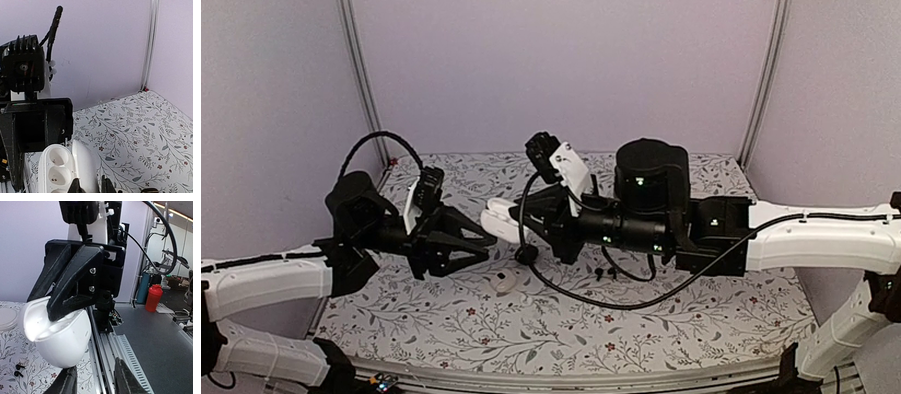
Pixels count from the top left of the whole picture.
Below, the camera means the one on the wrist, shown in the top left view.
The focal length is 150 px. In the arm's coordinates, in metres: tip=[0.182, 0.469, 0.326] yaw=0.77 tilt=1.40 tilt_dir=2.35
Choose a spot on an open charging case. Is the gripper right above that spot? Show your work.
Open charging case: at (58, 178)
Going straight down, the gripper lands at: (92, 184)
Error right in the picture ≈ -0.023 m
Error up in the picture ≈ 0.002 m
Picture right, in the arm's axes = (cos(yaw), sin(yaw)) = (cos(0.77), sin(0.77)) = (0.718, 0.696)
Picture up, in the arm's axes = (-sin(yaw), cos(yaw)) = (-0.696, 0.718)
Move = error right × picture right + error up × picture up = -0.023 × (0.718, 0.696) + 0.002 × (-0.696, 0.718) = (-0.018, -0.015) m
Goal = tip + move = (0.182, 0.469) + (-0.018, -0.015) = (0.164, 0.454) m
Length of the move = √((-0.018)² + (-0.015)²) = 0.023 m
Lined up (within 0.02 m)? 0.023 ≥ 0.02, so no
